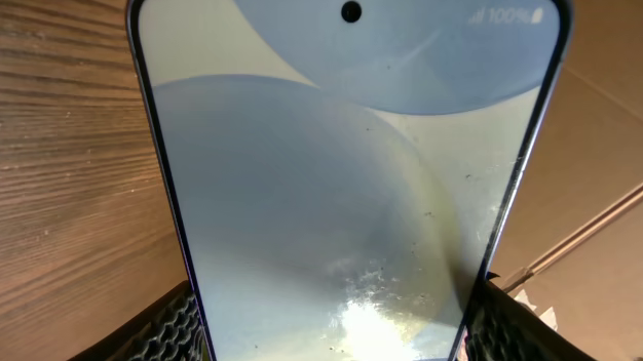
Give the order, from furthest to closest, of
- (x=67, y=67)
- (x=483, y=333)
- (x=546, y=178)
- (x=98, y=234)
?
1. (x=546, y=178)
2. (x=98, y=234)
3. (x=67, y=67)
4. (x=483, y=333)

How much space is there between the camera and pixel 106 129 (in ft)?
0.48

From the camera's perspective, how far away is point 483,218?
77mm

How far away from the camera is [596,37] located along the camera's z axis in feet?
2.19

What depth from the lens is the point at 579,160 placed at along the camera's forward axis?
721 mm

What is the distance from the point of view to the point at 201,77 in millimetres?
64

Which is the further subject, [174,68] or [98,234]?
[98,234]

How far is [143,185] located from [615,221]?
0.91 metres

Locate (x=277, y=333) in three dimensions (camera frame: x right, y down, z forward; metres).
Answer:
(-0.013, 0.045, 0.098)

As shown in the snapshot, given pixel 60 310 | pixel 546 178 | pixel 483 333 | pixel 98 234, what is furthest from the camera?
pixel 546 178

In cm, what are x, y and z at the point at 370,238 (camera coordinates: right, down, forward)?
(1.2, 1.4, 8.2)

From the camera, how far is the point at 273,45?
61mm

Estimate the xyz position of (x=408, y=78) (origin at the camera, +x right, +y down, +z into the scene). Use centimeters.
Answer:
(1.7, -2.0, 6.4)

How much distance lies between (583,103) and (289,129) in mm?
857

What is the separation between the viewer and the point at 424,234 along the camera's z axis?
8.0 cm

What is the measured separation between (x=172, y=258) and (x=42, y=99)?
20.2 cm

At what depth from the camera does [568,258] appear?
771 millimetres

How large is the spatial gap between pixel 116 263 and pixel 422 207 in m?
0.23

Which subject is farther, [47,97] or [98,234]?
[98,234]

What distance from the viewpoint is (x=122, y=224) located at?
20.3 cm

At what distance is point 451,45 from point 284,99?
0.03 meters

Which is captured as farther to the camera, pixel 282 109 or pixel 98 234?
pixel 98 234

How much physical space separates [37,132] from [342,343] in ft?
0.44
